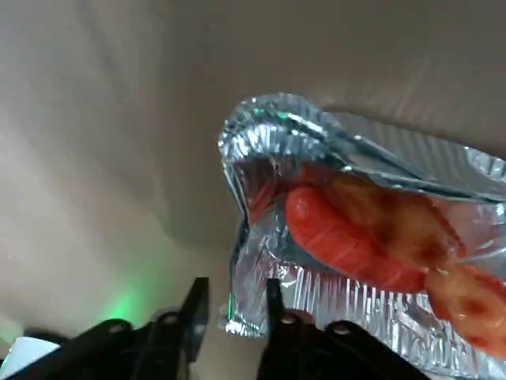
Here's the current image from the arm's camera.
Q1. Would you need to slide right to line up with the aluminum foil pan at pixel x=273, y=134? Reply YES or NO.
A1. YES

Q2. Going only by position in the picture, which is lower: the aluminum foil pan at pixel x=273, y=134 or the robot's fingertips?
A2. the robot's fingertips

